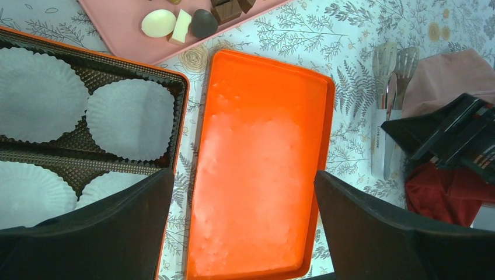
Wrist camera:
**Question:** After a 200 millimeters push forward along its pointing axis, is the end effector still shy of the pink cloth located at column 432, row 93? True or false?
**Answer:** true

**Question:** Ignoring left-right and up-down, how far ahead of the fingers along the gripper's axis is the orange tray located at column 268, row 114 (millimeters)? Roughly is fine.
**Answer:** 188 millimeters

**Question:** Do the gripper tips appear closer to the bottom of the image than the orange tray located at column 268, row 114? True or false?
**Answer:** true

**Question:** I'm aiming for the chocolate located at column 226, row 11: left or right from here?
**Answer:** left

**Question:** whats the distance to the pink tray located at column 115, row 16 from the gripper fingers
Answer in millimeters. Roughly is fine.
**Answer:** 251 millimeters

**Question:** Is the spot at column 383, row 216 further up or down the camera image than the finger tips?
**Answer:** down

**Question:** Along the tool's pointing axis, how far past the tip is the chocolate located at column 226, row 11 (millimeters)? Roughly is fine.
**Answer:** 245 millimeters

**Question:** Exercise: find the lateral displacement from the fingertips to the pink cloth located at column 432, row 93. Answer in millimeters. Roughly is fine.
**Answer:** 324 millimeters right

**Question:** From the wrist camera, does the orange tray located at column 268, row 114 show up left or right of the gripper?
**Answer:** right

